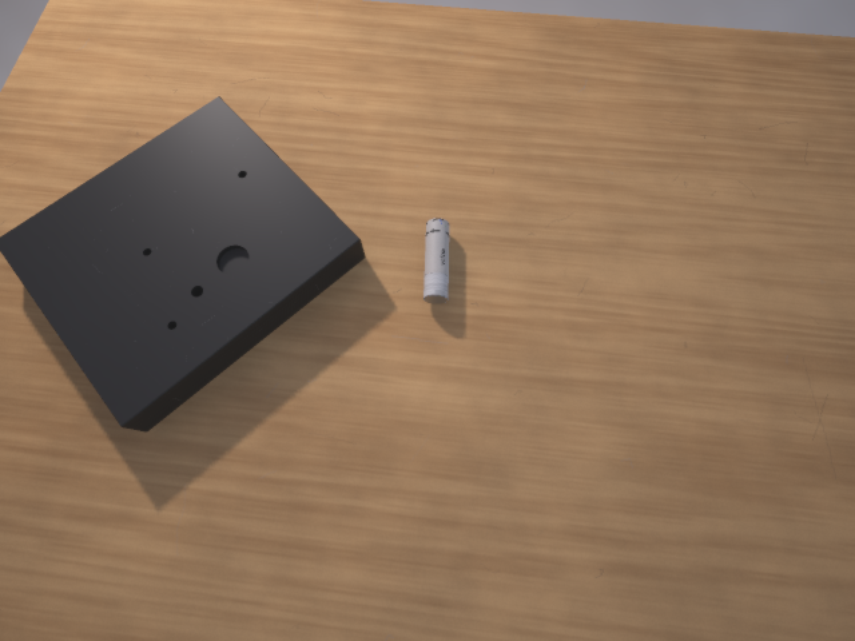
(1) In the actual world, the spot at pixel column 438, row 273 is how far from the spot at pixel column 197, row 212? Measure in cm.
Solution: 14.5
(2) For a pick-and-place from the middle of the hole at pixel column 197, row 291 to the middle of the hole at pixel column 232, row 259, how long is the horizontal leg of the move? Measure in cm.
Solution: 2.6
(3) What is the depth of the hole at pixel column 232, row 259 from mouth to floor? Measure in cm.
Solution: 0.4
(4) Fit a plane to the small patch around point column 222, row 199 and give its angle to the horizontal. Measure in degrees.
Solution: 0
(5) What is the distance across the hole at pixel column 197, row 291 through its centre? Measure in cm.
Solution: 0.7
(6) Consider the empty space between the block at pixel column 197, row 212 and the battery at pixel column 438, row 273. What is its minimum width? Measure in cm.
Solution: 3.7
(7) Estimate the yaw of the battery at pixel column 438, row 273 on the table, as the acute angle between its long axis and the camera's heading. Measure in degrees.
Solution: 3
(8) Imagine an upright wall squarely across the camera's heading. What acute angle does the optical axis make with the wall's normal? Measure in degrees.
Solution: 71
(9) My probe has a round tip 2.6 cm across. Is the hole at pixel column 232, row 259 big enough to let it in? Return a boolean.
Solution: False
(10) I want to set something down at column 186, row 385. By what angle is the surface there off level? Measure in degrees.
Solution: 89
